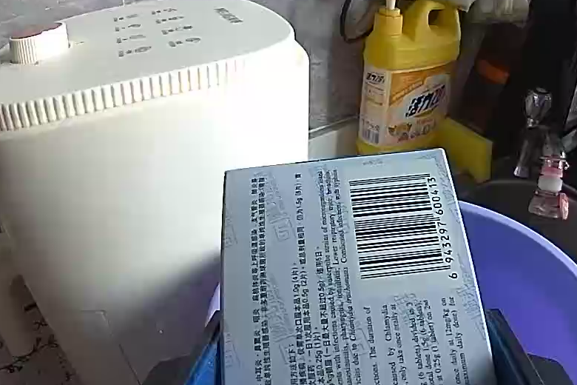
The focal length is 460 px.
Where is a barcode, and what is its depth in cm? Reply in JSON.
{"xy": [402, 238], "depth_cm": 11.2}
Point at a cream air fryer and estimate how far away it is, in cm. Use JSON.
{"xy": [106, 127], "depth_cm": 16.8}
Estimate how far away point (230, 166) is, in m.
0.21
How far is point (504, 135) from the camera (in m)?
0.65
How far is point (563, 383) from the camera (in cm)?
8.2
